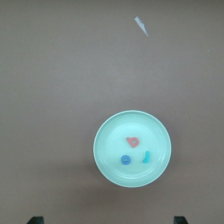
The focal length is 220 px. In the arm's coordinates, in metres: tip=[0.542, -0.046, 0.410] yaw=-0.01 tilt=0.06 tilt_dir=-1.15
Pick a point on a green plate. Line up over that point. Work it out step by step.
Green plate: at (111, 142)
Going straight down, the gripper lands at: (115, 139)
Gap right in the image: about -0.012 m
Gap up in the image: about -0.005 m
Image right, in the arm's axes = (cos(yaw), sin(yaw)) = (cos(-0.01), sin(-0.01)) = (1.000, -0.010)
Image up, in the arm's axes = (-sin(yaw), cos(yaw)) = (0.010, 1.000)
Move = gap right * image right + gap up * image up = -0.012 * (1.000, -0.010) + (-0.005) * (0.010, 1.000) = (-0.012, -0.005) m
Goal = tip + move = (0.542, -0.046) + (-0.012, -0.005) = (0.530, -0.051) m
Distance to move = sqrt((-0.012)^2 + (-0.005)^2) = 0.013 m
Lined up before moving (within 0.02 m)? 0.013 < 0.02, so yes
